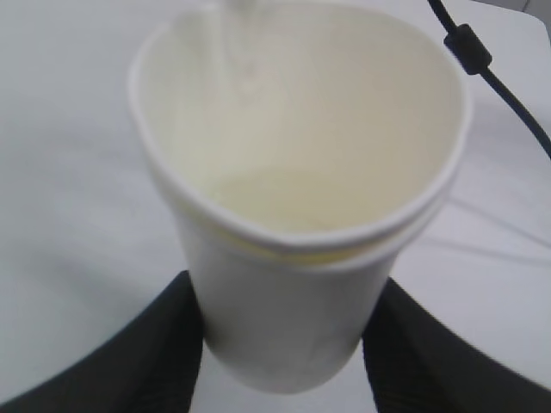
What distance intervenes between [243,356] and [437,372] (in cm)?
5.2

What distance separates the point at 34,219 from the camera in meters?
0.253

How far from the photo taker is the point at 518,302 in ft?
0.790

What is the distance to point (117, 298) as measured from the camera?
223 mm

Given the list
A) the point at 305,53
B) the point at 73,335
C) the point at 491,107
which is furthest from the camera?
the point at 491,107

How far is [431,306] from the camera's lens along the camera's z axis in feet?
0.767

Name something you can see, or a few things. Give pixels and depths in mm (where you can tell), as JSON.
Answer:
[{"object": "cup", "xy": [297, 215], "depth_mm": 145}, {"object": "black cable", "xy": [482, 64]}]

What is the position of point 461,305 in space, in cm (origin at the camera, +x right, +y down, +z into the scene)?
(10.3, 6.2, 23.6)

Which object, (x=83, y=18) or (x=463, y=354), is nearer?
(x=463, y=354)

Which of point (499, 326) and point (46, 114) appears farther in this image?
point (46, 114)

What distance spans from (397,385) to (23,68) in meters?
0.387

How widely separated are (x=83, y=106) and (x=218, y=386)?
241 millimetres

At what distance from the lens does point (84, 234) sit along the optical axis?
0.817ft

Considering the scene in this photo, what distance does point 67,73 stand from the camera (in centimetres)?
36.0

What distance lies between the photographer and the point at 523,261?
0.262 m

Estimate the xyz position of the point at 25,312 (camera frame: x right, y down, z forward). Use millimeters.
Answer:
(-124, 60, 213)

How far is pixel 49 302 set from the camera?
217 mm
